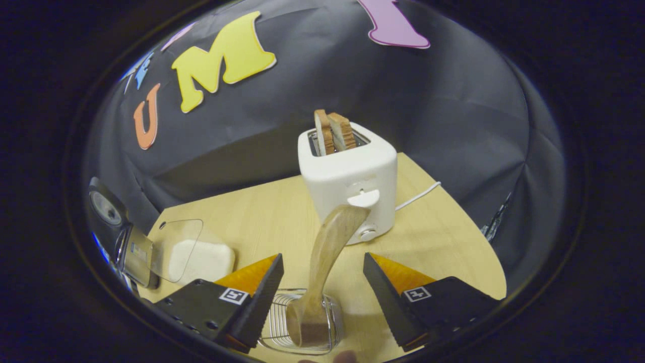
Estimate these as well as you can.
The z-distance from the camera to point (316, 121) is 26 cm.
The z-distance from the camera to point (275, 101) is 31 cm.
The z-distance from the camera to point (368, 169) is 17 cm.
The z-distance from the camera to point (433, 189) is 29 cm.
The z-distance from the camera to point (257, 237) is 32 cm.
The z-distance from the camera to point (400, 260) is 20 cm.
